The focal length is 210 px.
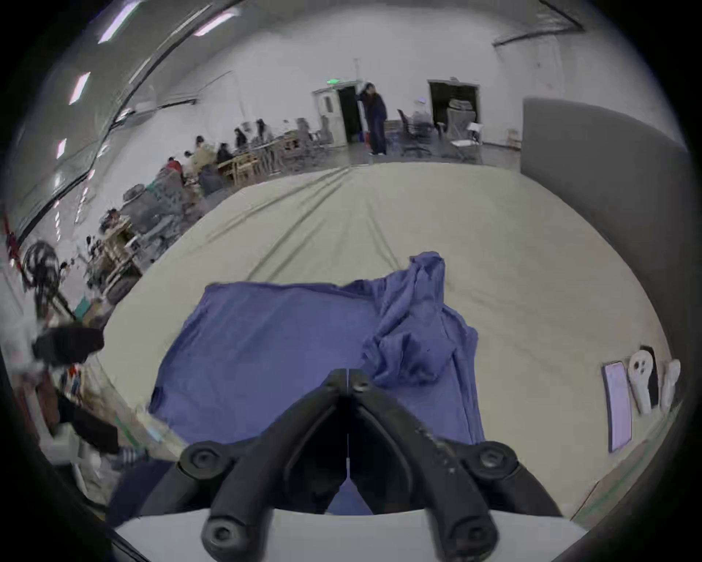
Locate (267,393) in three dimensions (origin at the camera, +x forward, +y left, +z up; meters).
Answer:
(0.200, 0.094, -0.126)

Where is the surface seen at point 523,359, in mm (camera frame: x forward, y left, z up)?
(226, -258, -116)

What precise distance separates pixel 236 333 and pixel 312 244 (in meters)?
0.292

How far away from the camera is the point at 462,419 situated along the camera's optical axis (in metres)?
0.195

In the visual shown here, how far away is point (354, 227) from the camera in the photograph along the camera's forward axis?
56.2cm

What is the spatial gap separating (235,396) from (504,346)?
1.364 ft

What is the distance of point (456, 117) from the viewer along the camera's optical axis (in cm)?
244.7

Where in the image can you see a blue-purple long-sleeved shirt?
[265,343]

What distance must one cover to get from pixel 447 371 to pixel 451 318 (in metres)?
0.084

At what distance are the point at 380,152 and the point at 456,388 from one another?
4666 mm

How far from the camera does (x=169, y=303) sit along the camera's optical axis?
45.8cm

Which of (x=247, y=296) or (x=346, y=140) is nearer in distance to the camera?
(x=247, y=296)

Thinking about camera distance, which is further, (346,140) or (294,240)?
(346,140)

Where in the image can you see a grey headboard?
(599, 190)

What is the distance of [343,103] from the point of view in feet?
16.033

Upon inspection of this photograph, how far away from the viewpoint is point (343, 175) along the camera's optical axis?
100.1 cm

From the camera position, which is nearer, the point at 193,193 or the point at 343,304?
the point at 343,304

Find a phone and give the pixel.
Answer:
(617, 404)

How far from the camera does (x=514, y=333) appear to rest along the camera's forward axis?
259 millimetres

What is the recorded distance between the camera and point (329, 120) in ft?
17.187
